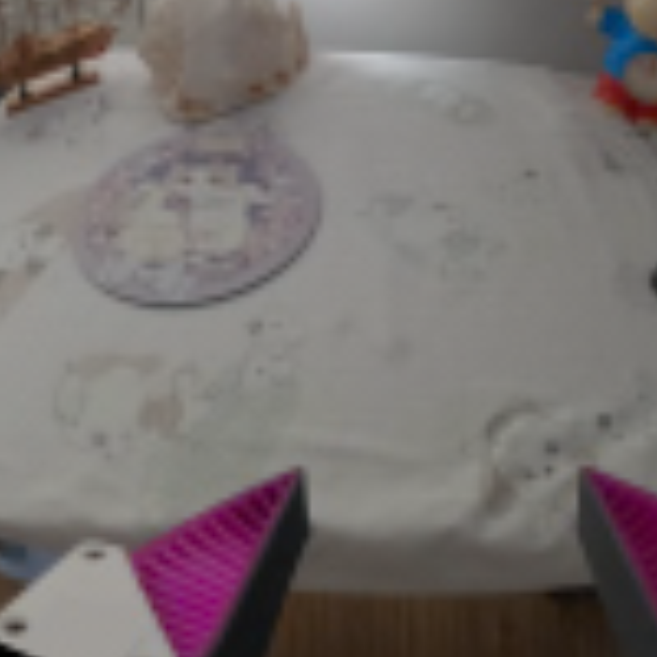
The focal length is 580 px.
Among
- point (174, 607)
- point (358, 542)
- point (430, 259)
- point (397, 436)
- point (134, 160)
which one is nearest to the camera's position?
point (174, 607)

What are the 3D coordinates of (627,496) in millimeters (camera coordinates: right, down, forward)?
(71, 44, 124)

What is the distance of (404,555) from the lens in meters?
0.32

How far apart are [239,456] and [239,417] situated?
2.8 cm

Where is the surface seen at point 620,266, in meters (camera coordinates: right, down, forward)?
(0.247, -0.050, 0.443)

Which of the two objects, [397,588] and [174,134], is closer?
[397,588]

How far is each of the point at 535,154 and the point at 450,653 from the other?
0.89 metres

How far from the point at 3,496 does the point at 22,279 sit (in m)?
0.19

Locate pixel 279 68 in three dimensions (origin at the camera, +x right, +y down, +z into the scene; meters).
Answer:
(-0.066, -0.290, 0.607)

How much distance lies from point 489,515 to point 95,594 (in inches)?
10.74

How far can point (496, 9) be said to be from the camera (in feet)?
2.59

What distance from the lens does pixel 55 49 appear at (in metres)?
0.56

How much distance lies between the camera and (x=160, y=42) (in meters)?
0.55

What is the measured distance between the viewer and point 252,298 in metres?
0.43

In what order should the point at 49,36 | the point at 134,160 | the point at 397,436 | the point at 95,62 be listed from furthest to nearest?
the point at 95,62 > the point at 49,36 > the point at 134,160 > the point at 397,436

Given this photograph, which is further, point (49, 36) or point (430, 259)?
point (49, 36)

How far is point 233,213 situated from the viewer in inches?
18.90

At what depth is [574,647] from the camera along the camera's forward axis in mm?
921

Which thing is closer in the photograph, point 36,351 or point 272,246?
point 36,351

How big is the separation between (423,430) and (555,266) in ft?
0.63

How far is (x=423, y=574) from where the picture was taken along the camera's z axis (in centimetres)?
32.6

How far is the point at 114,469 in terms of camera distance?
13.50 inches

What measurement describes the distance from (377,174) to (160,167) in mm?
208
